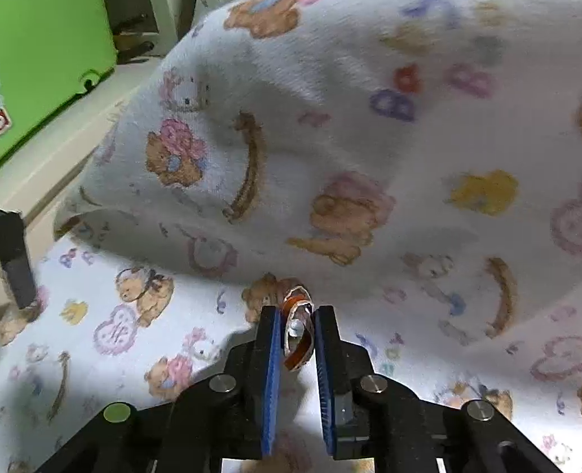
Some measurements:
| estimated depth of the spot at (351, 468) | 109 millimetres |
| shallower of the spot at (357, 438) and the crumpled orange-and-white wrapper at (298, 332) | the spot at (357, 438) |
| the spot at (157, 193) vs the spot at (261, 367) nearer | the spot at (261, 367) |
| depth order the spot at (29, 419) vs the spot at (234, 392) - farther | the spot at (29, 419) |
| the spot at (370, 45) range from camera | 61 millimetres |
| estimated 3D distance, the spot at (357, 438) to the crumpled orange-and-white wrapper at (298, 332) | 54 millimetres |
